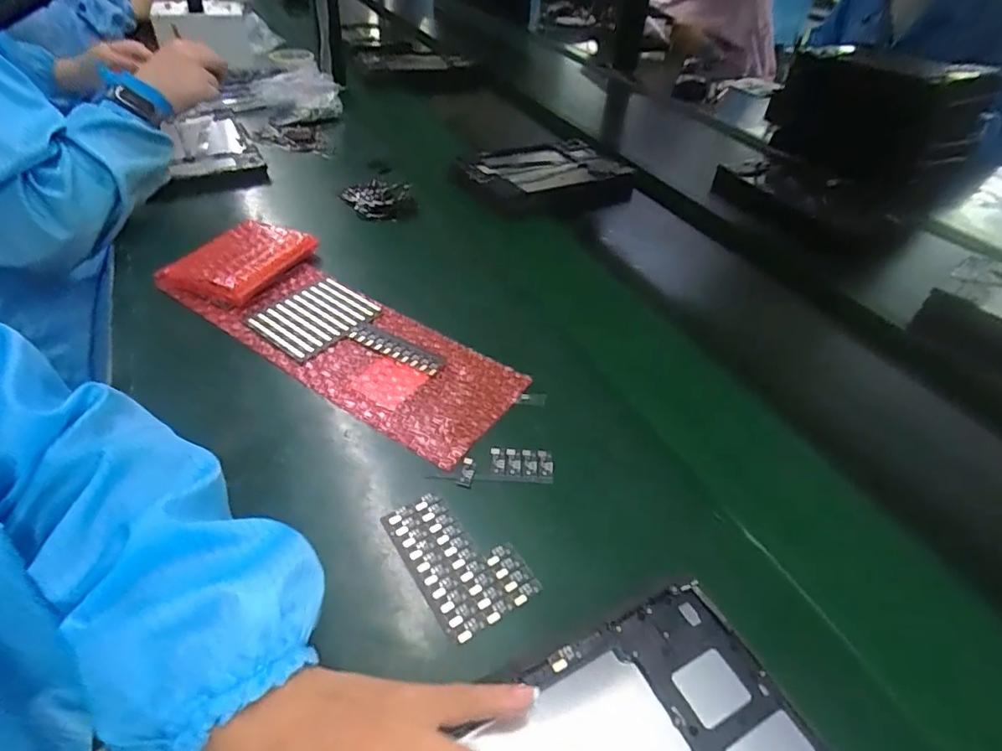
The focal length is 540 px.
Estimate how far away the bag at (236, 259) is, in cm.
56.7
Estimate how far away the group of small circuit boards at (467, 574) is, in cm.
34.5
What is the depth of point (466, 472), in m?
0.386
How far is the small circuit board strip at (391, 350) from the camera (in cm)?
49.0
